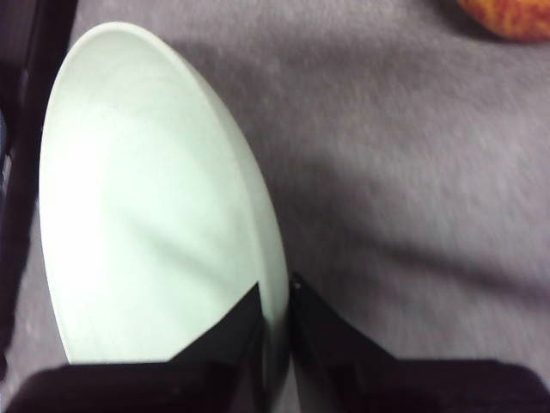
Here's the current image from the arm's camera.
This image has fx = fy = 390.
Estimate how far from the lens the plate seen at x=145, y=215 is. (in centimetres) 19.4 centimetres.
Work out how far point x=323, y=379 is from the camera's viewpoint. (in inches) 2.9 inches.
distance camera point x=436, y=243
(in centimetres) 15.2 centimetres.
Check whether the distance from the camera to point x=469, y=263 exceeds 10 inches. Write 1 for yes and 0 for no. 0
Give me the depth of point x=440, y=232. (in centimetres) 15.1 centimetres.
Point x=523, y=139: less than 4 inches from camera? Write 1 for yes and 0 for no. 0
